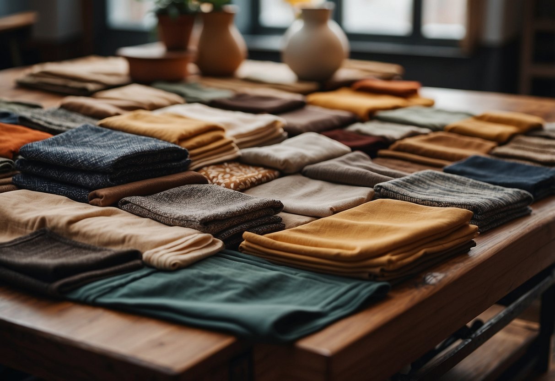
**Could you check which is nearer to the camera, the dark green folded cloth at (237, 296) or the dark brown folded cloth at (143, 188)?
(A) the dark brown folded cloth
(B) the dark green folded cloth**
B

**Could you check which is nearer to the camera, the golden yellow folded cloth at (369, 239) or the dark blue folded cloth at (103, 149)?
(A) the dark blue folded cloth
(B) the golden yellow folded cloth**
B

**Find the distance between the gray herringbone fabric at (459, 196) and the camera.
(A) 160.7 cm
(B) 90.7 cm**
A

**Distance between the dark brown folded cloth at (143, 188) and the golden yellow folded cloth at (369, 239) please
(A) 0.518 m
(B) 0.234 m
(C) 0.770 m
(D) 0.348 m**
D

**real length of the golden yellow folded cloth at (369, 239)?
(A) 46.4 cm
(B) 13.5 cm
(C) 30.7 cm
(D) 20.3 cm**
C

